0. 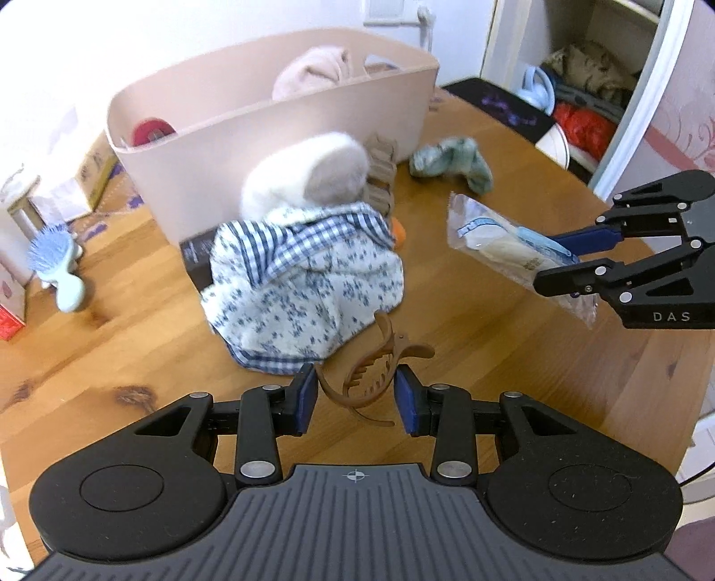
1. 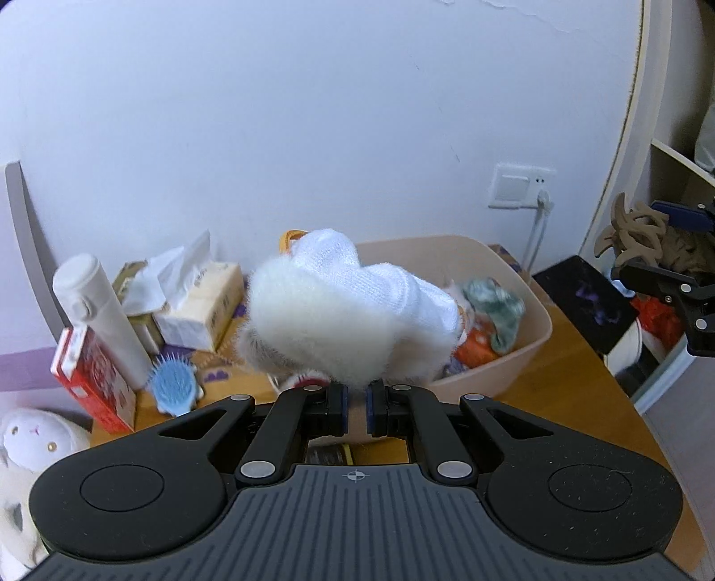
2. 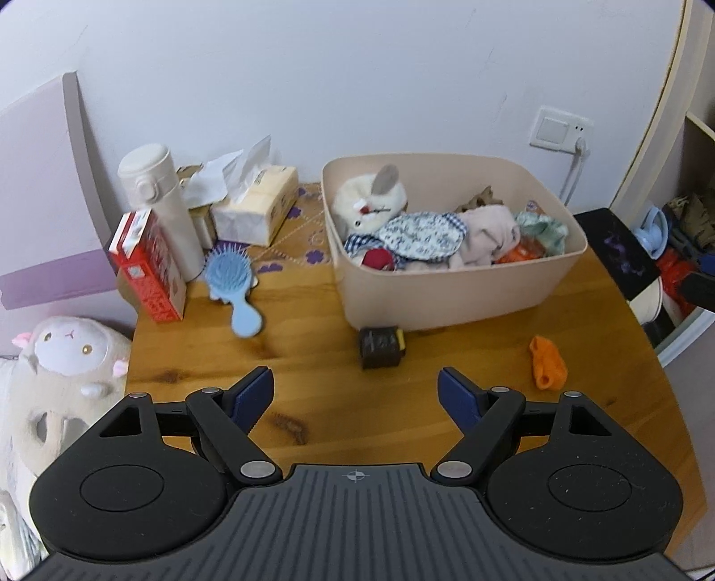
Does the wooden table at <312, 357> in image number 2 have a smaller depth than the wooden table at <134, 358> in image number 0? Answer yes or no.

no

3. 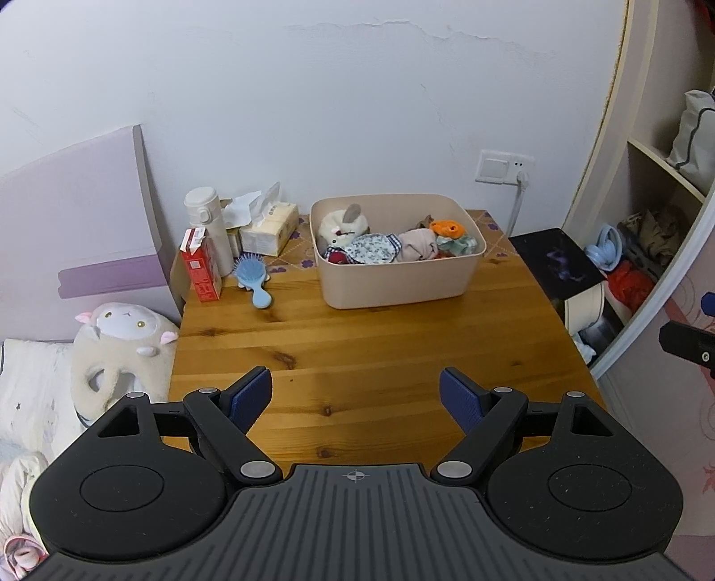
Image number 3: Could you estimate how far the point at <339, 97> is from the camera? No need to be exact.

58 cm

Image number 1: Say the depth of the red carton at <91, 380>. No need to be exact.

24 cm

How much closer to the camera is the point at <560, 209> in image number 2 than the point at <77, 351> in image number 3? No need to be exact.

16 cm

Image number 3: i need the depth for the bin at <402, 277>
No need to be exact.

54 cm

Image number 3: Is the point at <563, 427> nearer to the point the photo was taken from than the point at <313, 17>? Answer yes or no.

yes

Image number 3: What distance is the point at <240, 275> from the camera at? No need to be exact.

60 cm

